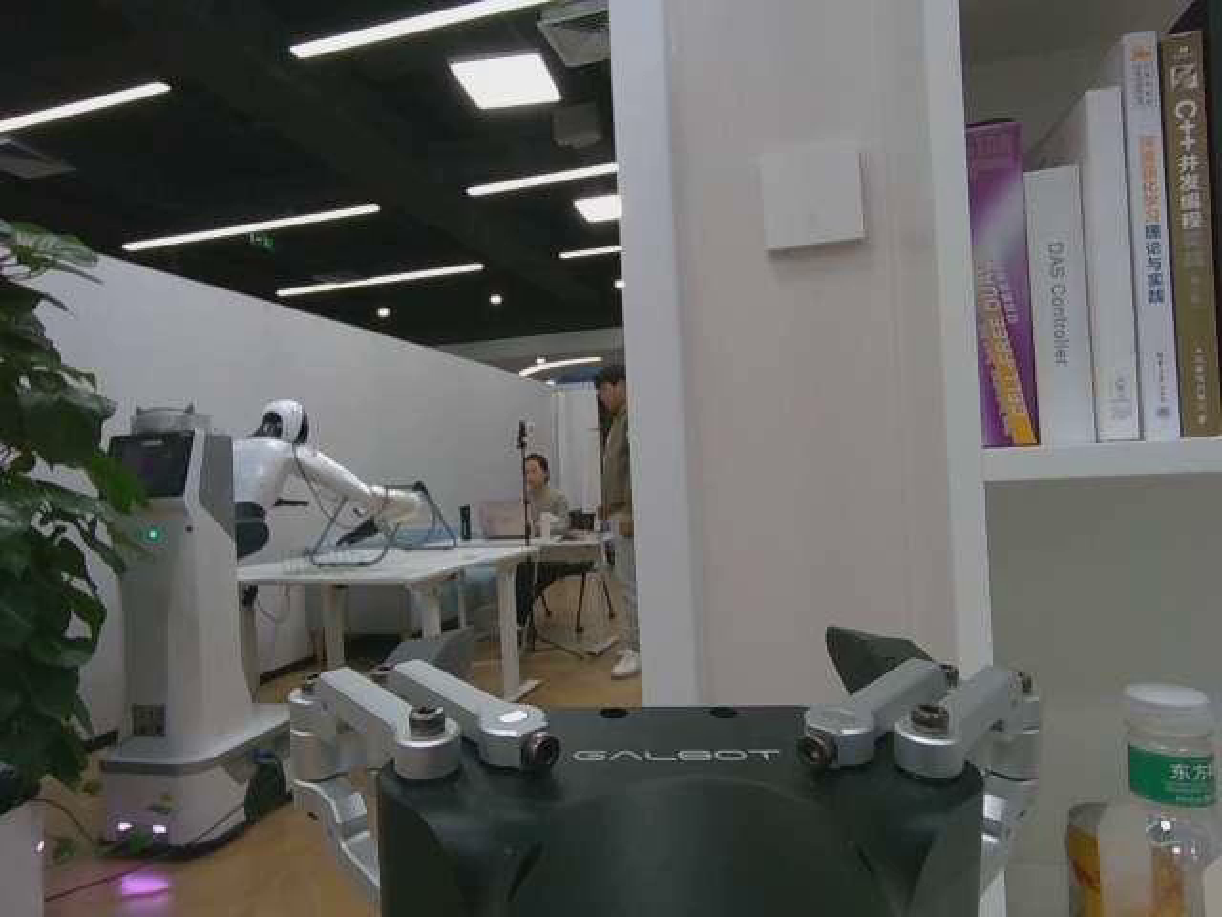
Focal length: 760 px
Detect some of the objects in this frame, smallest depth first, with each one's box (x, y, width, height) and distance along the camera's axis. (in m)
1. clear plastic bottle: [1098, 684, 124, 233]; 0.416 m
2. brown book: [1161, 32, 61, 405]; 0.438 m
3. white book: [1102, 31, 78, 410]; 0.445 m
4. white book: [1031, 88, 109, 353]; 0.449 m
5. white book: [1025, 166, 71, 279]; 0.461 m
6. purple book: [966, 122, 73, 325]; 0.469 m
7. white wall switch: [760, 139, 105, 111]; 0.676 m
8. white humanoid robot: [101, 401, 325, 447]; 2.196 m
9. white table: [237, 543, 303, 158]; 2.993 m
10. laptop: [477, 501, 48, 38]; 4.411 m

